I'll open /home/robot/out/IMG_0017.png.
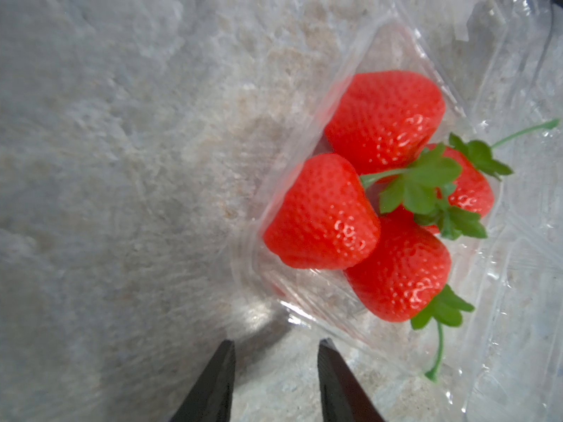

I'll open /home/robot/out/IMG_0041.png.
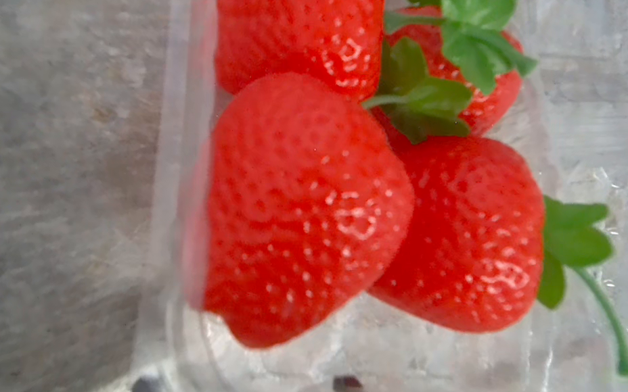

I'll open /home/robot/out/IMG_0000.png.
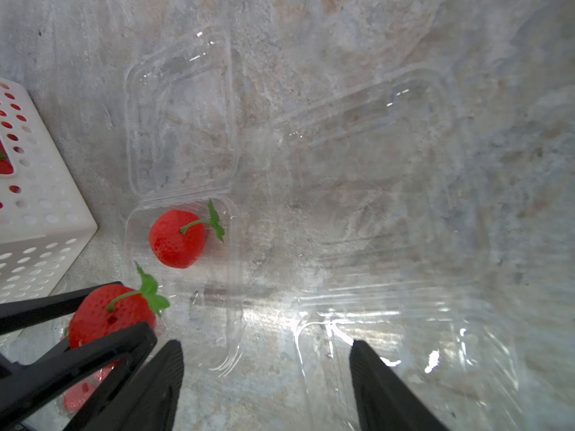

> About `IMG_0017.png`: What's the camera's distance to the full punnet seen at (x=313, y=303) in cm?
11
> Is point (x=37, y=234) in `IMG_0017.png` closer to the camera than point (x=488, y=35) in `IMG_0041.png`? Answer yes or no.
Yes
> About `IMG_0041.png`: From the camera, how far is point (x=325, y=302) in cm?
9
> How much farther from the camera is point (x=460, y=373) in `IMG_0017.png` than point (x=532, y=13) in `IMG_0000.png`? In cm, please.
4
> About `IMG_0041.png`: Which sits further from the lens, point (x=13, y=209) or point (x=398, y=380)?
point (x=398, y=380)
